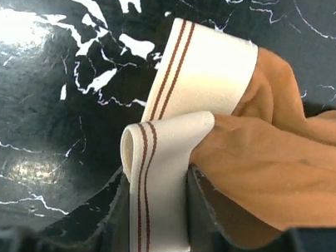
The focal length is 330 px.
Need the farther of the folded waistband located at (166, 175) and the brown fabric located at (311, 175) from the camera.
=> brown fabric
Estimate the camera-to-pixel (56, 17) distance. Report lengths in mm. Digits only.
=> 122
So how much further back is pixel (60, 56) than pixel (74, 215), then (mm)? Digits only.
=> 41
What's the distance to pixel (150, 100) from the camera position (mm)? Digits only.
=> 137
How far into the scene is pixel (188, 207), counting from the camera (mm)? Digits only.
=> 129
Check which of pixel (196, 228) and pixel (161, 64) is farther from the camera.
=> pixel (161, 64)
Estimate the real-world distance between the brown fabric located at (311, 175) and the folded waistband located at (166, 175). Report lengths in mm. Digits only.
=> 75
